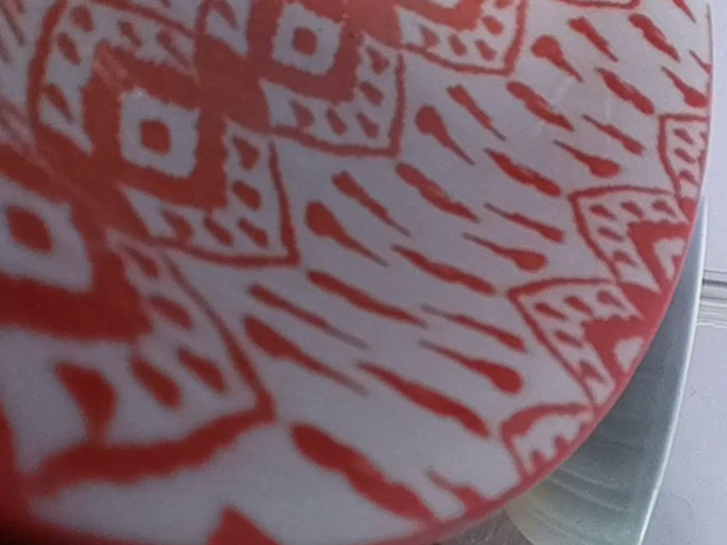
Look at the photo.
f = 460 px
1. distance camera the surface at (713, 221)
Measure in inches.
14.4 in
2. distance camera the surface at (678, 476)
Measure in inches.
17.2 in
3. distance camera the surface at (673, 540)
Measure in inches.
16.1 in
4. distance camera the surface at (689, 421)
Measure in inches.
17.8 in
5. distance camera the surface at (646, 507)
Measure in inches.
2.9 in
